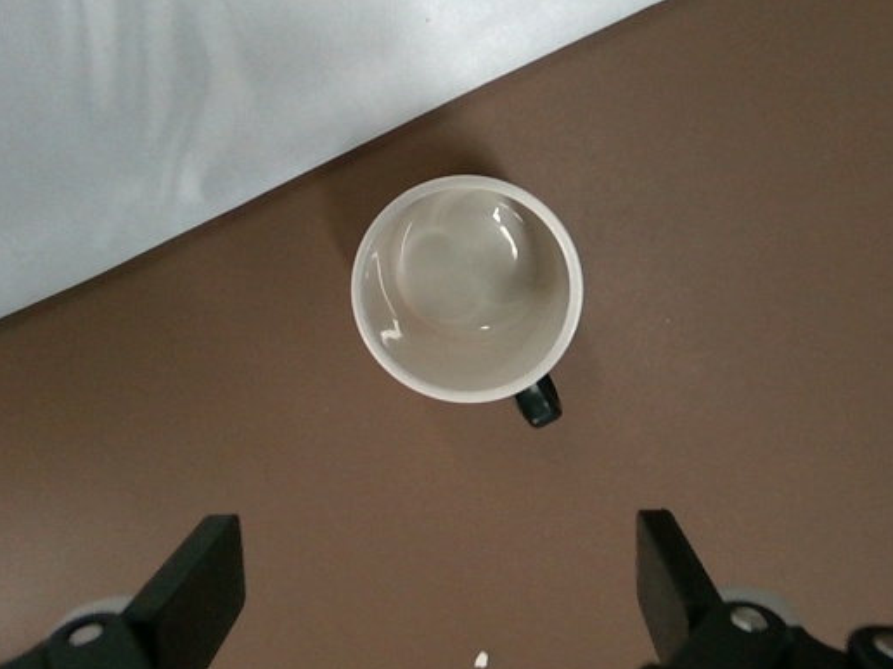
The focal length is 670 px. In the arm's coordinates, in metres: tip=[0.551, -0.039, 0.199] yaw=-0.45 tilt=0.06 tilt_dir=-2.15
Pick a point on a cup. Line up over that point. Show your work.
Cup: pixel (468, 287)
Going straight down, the gripper lands at: (464, 321)
Gap right in the image ≈ 0.002 m
Gap up in the image ≈ 0.018 m
Image right, in the arm's axes = (cos(yaw), sin(yaw)) = (cos(-0.45), sin(-0.45)) = (0.900, -0.435)
Image up, in the arm's axes = (-sin(yaw), cos(yaw)) = (0.435, 0.900)
Move = gap right × image right + gap up × image up = 0.002 × (0.900, -0.435) + 0.018 × (0.435, 0.900) = (0.010, 0.015) m
Goal = tip + move = (0.551, -0.039) + (0.010, 0.015) = (0.561, -0.024) m
Length of the move = √(0.010² + 0.015²) = 0.018 m
Lined up before the move (within 0.02 m)? 0.018 < 0.02, so yes
